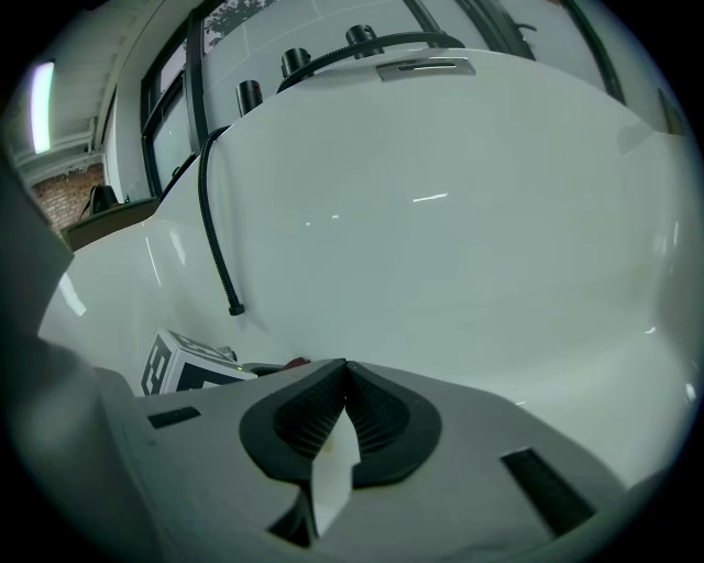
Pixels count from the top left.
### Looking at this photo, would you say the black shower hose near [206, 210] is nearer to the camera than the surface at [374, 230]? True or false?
false

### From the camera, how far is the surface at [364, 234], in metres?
0.160 metres

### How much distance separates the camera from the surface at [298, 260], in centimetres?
18.7 centimetres

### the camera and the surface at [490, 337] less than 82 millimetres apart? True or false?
false

